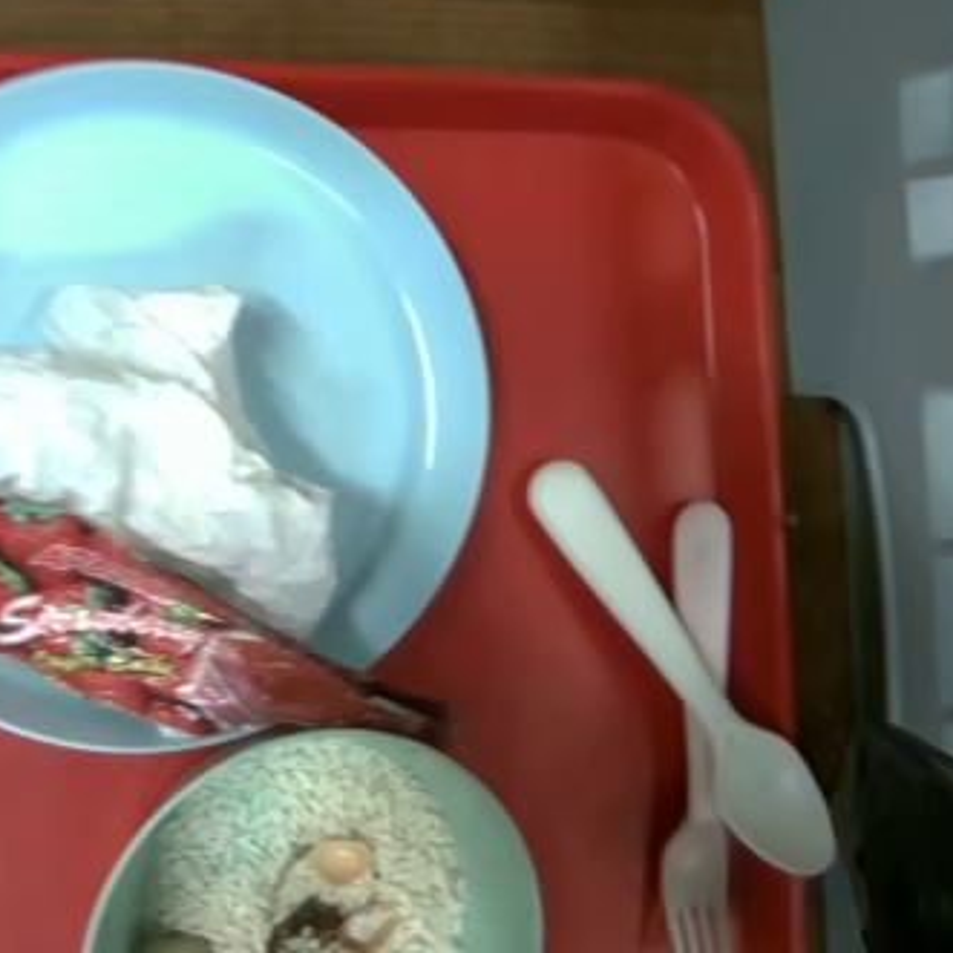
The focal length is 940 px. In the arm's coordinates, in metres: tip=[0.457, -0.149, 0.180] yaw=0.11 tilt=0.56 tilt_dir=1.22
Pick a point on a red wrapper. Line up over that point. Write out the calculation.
Red wrapper: at (145, 623)
Spot straight below the gripper: (228, 591)
Error right in the picture ≈ -0.021 m
Error up in the picture ≈ -0.009 m
Picture right, in the arm's axes = (cos(yaw), sin(yaw)) = (cos(0.11), sin(0.11)) = (0.994, 0.110)
Picture up, in the arm's axes = (-sin(yaw), cos(yaw)) = (-0.110, 0.994)
Move = error right × picture right + error up × picture up = -0.021 × (0.994, 0.110) + (-0.009) × (-0.110, 0.994) = (-0.020, -0.011) m
Target = tip + move = (0.457, -0.149) + (-0.020, -0.011) = (0.437, -0.160) m
Distance to move = √((-0.020)² + (-0.011)²) = 0.023 m
Lined up already (within 0.02 m)? 0.023 ≥ 0.02, so no
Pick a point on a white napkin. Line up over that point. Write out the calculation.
White napkin: at (90, 436)
Spot straight below the gripper: (228, 591)
Error right in the picture ≈ -0.035 m
Error up in the picture ≈ 0.038 m
Picture right, in the arm's axes = (cos(yaw), sin(yaw)) = (cos(0.11), sin(0.11)) = (0.994, 0.110)
Picture up, in the arm's axes = (-sin(yaw), cos(yaw)) = (-0.110, 0.994)
Move = error right × picture right + error up × picture up = -0.035 × (0.994, 0.110) + 0.038 × (-0.110, 0.994) = (-0.039, 0.034) m
Target = tip + move = (0.457, -0.149) + (-0.039, 0.034) = (0.418, -0.115) m
Distance to move = √((-0.039)² + 0.034²) = 0.052 m
Lined up already (within 0.02 m)? 0.052 ≥ 0.02, so no
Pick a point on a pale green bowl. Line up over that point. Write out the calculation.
Pale green bowl: at (318, 853)
Spot straight below the gripper: (228, 591)
Error right in the picture ≈ 0.029 m
Error up in the picture ≈ -0.080 m
Picture right, in the arm's axes = (cos(yaw), sin(yaw)) = (cos(0.11), sin(0.11)) = (0.994, 0.110)
Picture up, in the arm's axes = (-sin(yaw), cos(yaw)) = (-0.110, 0.994)
Move = error right × picture right + error up × picture up = 0.029 × (0.994, 0.110) + (-0.080) × (-0.110, 0.994) = (0.038, -0.076) m
Target = tip + move = (0.457, -0.149) + (0.038, -0.076) = (0.495, -0.225) m
Distance to move = √(0.038² + (-0.076)²) = 0.085 m
Lined up already (within 0.02 m)? 0.085 ≥ 0.02, so no
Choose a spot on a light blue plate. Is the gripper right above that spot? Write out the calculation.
Light blue plate: at (329, 234)
Spot straight below the gripper: (228, 591)
Error right in the picture ≈ 0.030 m
Error up in the picture ≈ 0.102 m
Picture right, in the arm's axes = (cos(yaw), sin(yaw)) = (cos(0.11), sin(0.11)) = (0.994, 0.110)
Picture up, in the arm's axes = (-sin(yaw), cos(yaw)) = (-0.110, 0.994)
Move = error right × picture right + error up × picture up = 0.030 × (0.994, 0.110) + 0.102 × (-0.110, 0.994) = (0.019, 0.105) m
Target = tip + move = (0.457, -0.149) + (0.019, 0.105) = (0.476, -0.044) m
Distance to move = √(0.019² + 0.105²) = 0.107 m
Lined up (within 0.02 m)? 0.107 ≥ 0.02, so no
